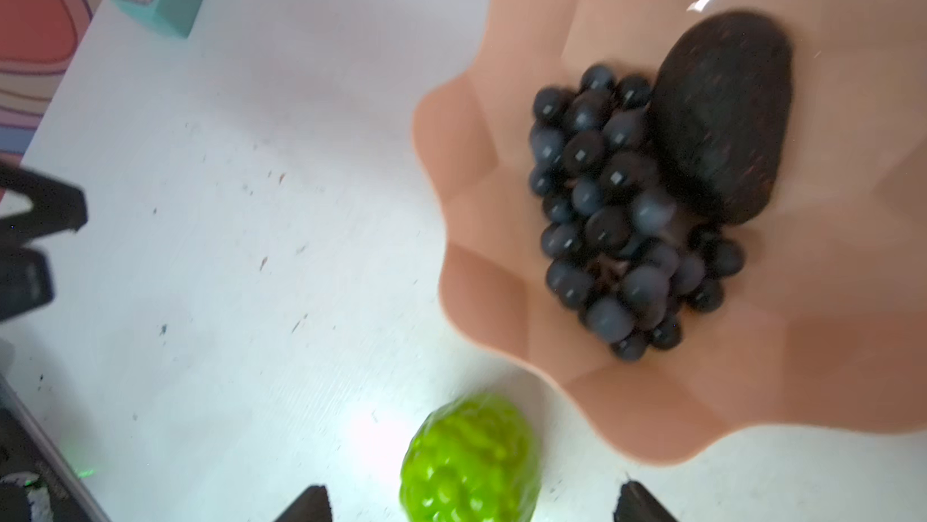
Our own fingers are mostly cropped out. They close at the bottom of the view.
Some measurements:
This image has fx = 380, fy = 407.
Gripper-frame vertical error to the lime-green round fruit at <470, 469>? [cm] For the arm to point straight at the lime-green round fruit at <470, 469>, its up/down shift in the gripper's own frame is 5.7 centimetres down.
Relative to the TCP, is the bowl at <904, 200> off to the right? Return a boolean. true
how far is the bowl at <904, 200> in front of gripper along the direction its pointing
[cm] Moving straight along its axis, the tool tip reaches the level of the bowl at <904, 200> after 10.1 centimetres.
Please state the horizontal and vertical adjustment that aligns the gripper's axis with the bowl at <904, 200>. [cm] In the gripper frame, pointing the fingers straight at the bowl at <904, 200> calls for a shift of 19.0 centimetres right and 4.5 centimetres up.
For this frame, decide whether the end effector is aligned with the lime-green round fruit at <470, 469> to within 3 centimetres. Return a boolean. false
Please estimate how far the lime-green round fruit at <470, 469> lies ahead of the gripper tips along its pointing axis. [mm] Projected onto the approach axis, the distance from the fingertips to the lime-green round fruit at <470, 469> comes to 56 millimetres.
